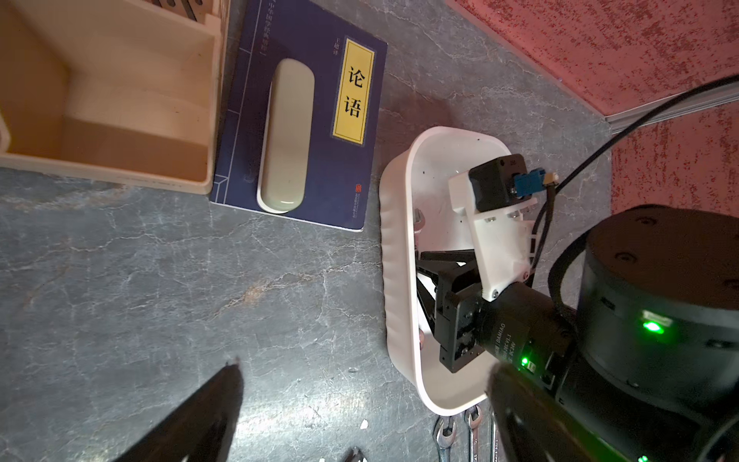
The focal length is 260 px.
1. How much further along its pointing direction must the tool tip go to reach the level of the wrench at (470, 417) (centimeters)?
Roughly 13.1 cm
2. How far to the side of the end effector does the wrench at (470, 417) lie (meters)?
Right by 0.134 m
